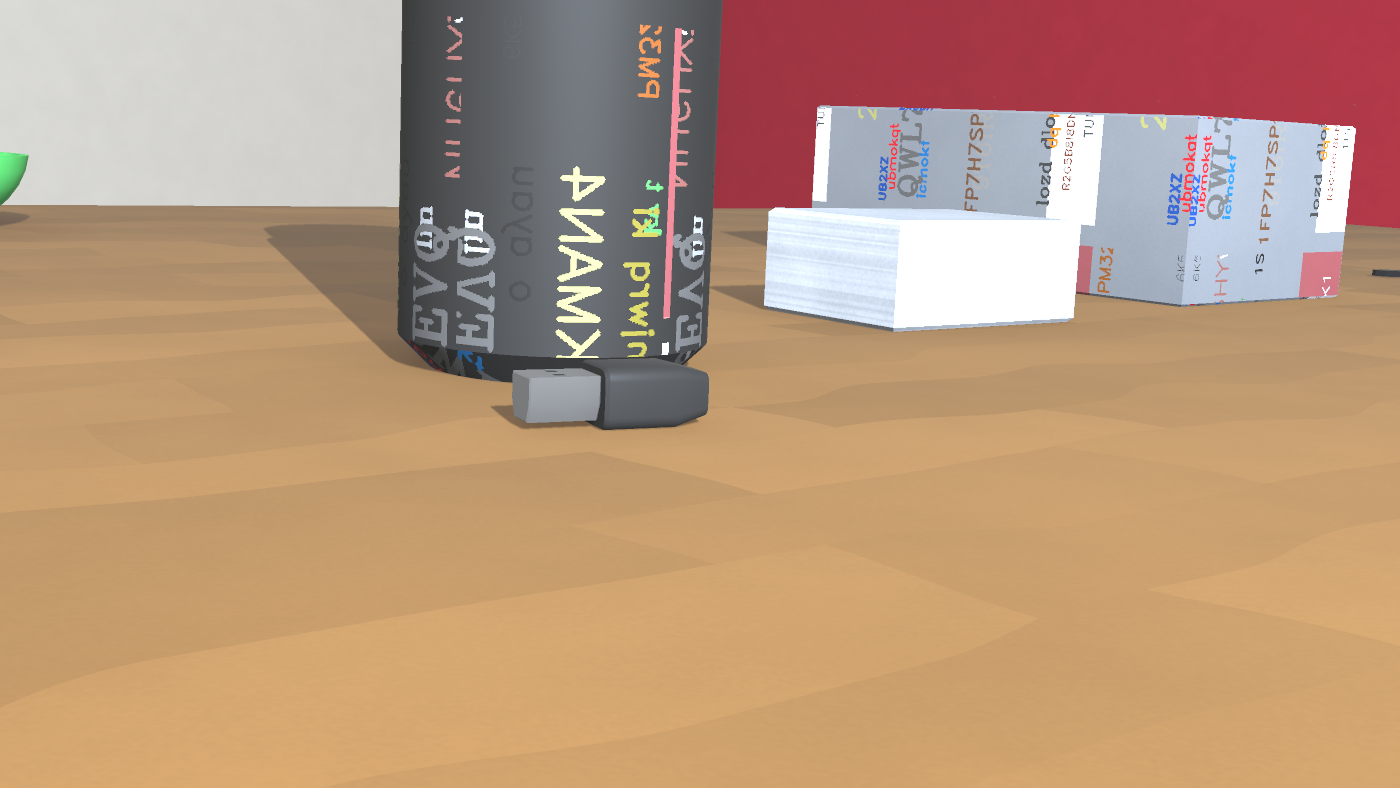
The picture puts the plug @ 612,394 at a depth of 254 millimeters.
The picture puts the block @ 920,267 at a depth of 405 millimeters.
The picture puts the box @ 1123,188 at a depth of 514 millimeters.
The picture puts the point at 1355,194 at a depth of 2898 millimeters.
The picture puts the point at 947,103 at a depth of 3557 millimeters.
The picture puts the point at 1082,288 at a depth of 529 millimeters.
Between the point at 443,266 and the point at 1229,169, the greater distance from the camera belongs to the point at 1229,169.
